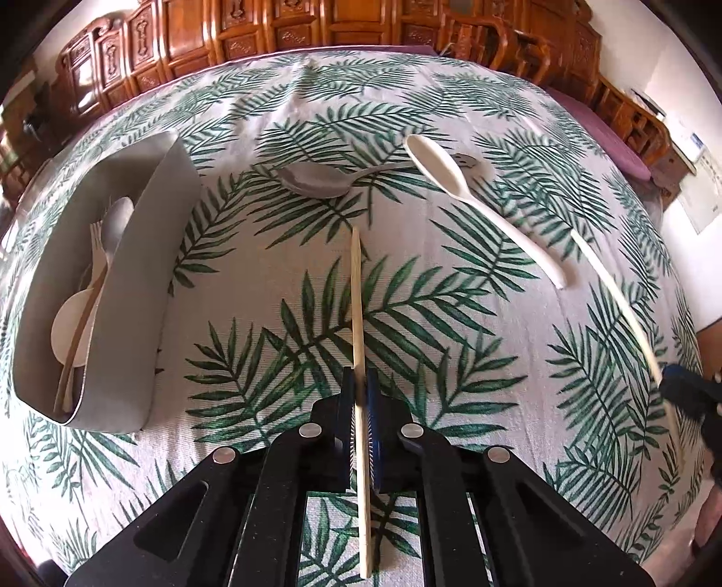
Looking at this photo, what's the depth of the surface at 368,310? (Unit: cm) Just the number.
14.5
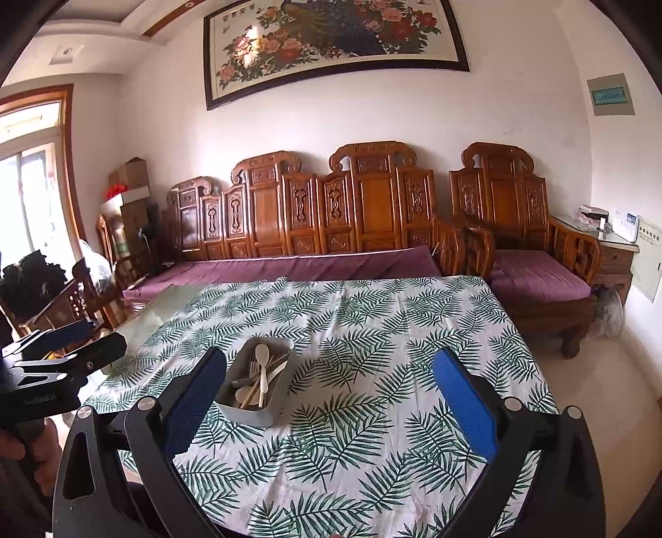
Looking at this photo, what's the depth of the surface at 133,304? (Unit: cm) Just the number.
140.4
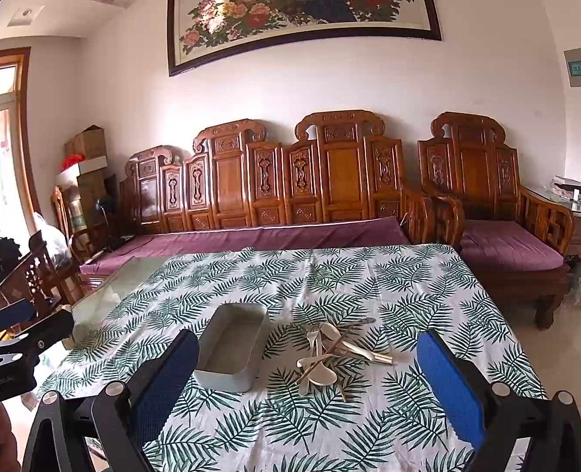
Looking at this photo, what's the depth of the surface at 270,120? (Unit: cm) Just the number.
155.8
